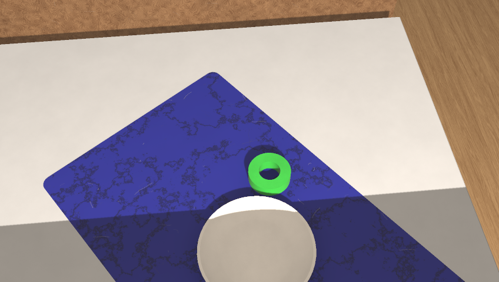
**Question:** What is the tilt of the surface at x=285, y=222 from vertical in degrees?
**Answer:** 65

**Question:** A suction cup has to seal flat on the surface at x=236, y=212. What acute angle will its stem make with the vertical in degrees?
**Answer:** 27

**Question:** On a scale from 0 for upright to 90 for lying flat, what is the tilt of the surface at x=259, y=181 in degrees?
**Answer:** 90

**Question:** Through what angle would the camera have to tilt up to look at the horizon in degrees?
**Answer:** 55

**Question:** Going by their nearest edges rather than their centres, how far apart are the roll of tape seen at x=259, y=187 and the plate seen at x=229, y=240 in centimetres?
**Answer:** 1.2

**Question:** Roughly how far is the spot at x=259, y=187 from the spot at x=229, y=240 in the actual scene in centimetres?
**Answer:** 8.9

